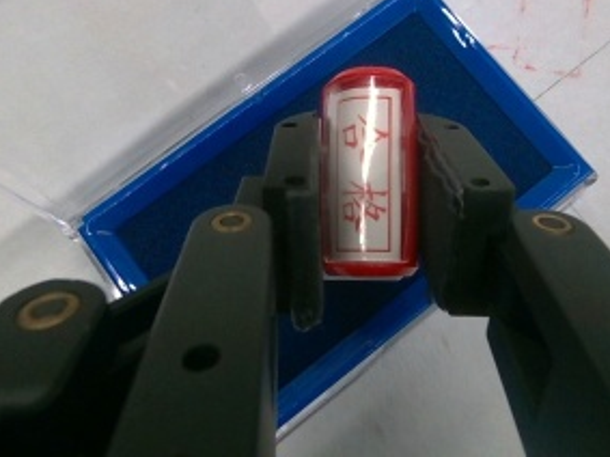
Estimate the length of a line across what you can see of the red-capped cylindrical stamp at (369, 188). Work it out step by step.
True span ~ 4.7 cm
Opposite edges: (369, 67), (369, 277)
Span in the image = 277 - 67 = 210 px
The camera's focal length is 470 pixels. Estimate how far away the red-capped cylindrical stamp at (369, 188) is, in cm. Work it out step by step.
Distance = focal length * true span / span in the image = 470 * 4.7 / 210 = 10.5 cm
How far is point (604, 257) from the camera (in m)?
0.07
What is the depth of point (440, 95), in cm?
14.5
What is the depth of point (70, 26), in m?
0.16
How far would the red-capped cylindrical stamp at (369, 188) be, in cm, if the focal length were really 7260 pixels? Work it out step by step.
Distance = focal length * true span / span in the image = 7260 * 4.7 / 210 = 162.5 cm
